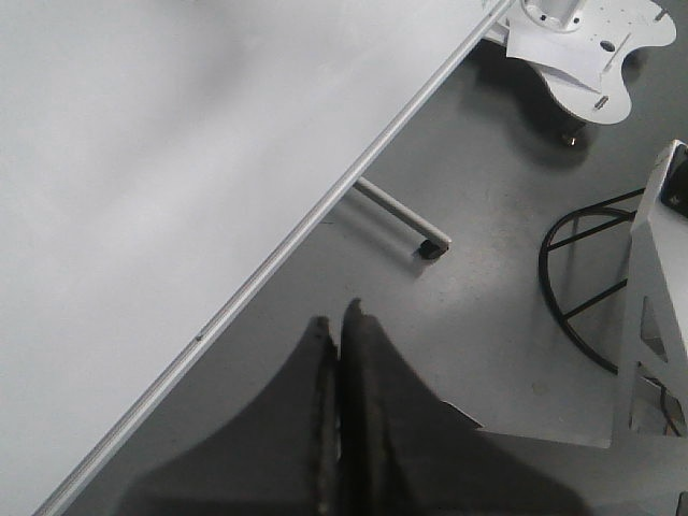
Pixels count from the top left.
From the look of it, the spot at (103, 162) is 1 ft from the camera.
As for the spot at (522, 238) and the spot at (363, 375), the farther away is the spot at (522, 238).
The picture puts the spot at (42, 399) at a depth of 1 ft.
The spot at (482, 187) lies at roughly 5 ft from the camera.
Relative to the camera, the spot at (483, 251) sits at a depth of 5 ft.
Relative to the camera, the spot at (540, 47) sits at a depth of 6 ft.
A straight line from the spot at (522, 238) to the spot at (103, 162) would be 4 ft long.
